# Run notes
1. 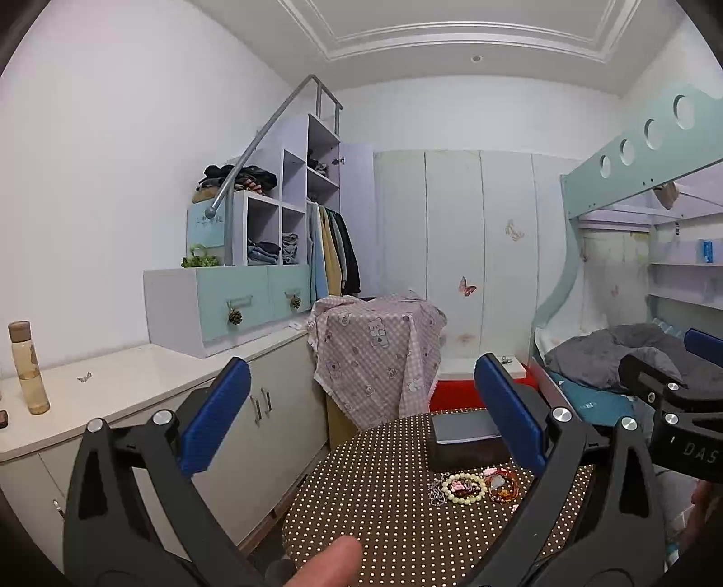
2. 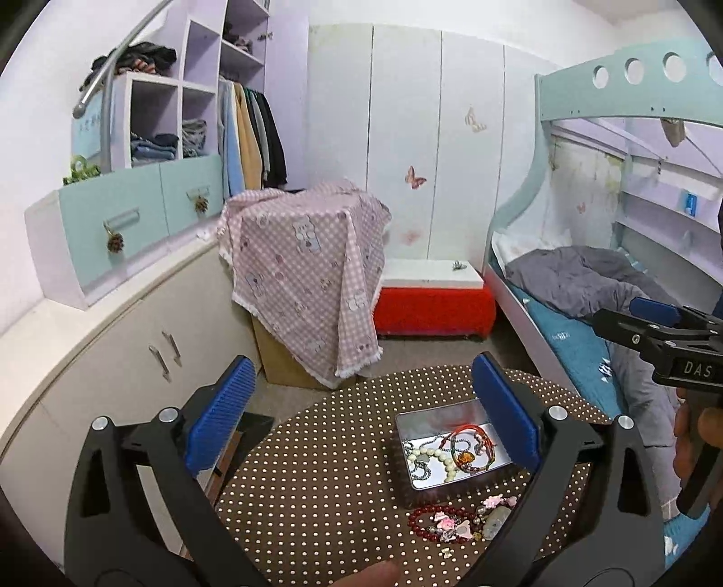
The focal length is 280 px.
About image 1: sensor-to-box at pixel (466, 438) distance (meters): 0.4
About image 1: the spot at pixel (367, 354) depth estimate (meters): 1.2
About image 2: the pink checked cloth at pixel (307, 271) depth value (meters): 1.0
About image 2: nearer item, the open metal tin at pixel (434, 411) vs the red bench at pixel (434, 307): open metal tin
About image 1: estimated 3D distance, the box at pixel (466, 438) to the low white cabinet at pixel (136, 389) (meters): 0.7
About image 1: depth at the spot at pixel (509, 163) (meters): 1.6
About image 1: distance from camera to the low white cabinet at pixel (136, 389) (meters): 0.5
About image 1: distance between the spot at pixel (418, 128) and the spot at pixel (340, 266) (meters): 1.2
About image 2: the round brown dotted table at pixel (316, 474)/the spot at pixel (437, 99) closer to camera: round brown dotted table at pixel (316, 474)
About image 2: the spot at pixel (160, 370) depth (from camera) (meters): 0.6
